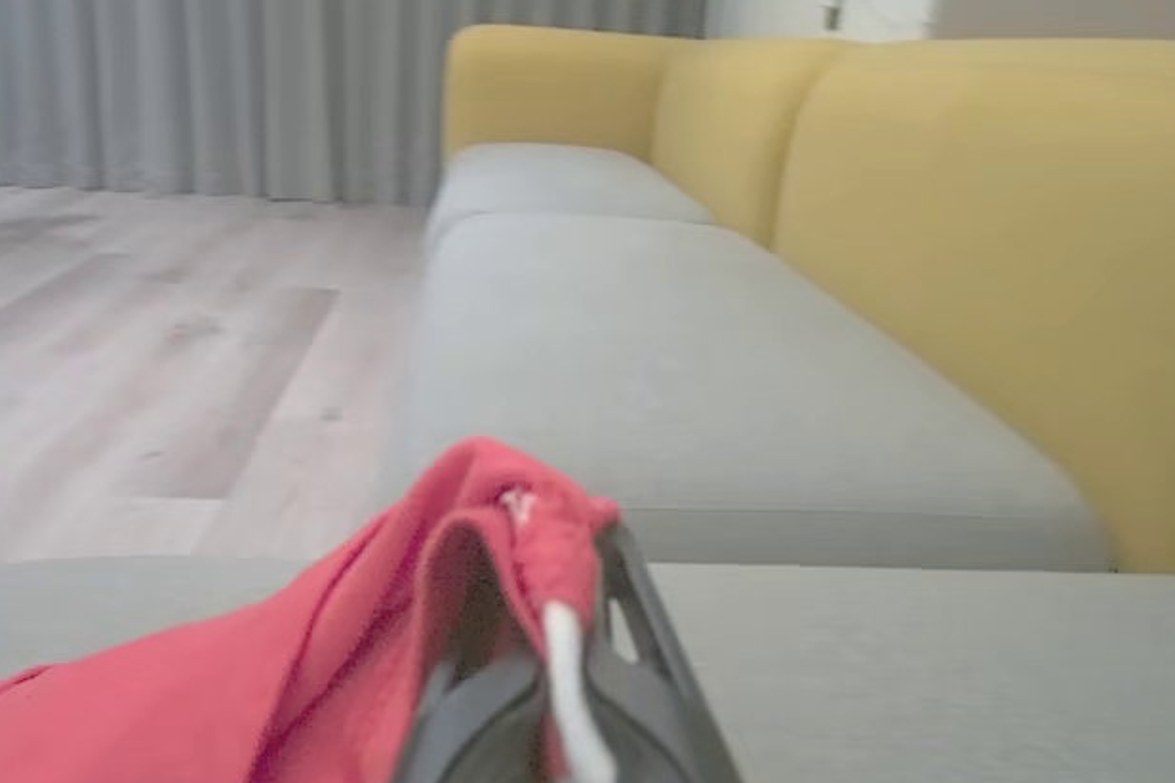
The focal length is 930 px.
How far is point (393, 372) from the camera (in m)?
1.895
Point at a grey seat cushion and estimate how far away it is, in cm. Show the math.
Location: (627, 347)
Edge pixels: (417, 332), (1068, 481)
Apparent size = √((1068 − 417)² + (481 − 332)²) = 668 px
Actual size ≈ 62.9 cm
Depth = focal length × actual size ÷ apparent size = 930 × 62.9 ÷ 668 = 87.6 cm
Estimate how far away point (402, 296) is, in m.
2.420
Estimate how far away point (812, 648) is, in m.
0.429
